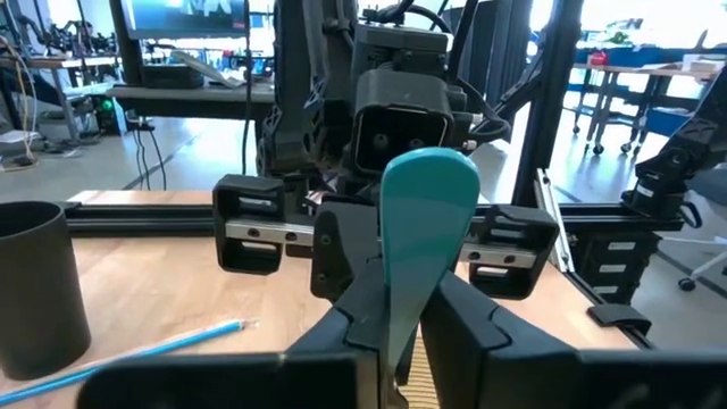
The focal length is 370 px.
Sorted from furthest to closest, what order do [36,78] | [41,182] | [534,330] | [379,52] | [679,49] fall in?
[36,78] > [679,49] > [41,182] > [379,52] > [534,330]

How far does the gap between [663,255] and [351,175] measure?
2458mm

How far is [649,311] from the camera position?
5.288ft

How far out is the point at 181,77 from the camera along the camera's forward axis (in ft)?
2.971

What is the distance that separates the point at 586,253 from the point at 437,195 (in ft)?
2.068

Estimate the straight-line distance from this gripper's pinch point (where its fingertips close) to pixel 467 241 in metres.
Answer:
0.108

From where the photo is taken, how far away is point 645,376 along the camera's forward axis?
0.034m

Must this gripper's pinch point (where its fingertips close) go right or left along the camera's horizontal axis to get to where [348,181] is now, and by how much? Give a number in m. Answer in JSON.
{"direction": "left", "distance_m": 0.021}

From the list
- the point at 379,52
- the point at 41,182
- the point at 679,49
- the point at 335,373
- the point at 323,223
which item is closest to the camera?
the point at 335,373

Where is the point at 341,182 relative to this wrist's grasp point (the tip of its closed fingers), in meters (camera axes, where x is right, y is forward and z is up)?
(-0.024, 0.099, 0.034)

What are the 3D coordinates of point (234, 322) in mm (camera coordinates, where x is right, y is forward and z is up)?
(-131, 365, -113)

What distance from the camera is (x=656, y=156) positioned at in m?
0.566

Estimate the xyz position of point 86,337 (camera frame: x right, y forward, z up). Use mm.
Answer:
(-252, 328, -117)

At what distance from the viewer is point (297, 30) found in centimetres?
42.0

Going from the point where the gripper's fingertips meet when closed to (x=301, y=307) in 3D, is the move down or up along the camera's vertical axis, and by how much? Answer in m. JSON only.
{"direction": "down", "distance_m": 0.087}

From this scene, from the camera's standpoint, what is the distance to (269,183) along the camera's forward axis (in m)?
0.193

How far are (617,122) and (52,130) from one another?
230.60 inches

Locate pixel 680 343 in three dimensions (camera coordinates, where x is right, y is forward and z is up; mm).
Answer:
(1245, 1441, -536)

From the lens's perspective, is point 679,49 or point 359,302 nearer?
point 359,302

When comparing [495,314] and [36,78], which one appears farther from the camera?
[36,78]

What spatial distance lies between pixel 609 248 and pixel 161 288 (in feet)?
2.133

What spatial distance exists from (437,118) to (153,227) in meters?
0.480

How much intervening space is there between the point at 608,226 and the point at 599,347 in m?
0.289

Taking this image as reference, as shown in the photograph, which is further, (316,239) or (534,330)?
(316,239)

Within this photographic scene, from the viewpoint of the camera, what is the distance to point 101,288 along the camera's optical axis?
0.411 meters

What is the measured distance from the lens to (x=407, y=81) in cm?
19.3

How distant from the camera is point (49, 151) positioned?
11.677ft
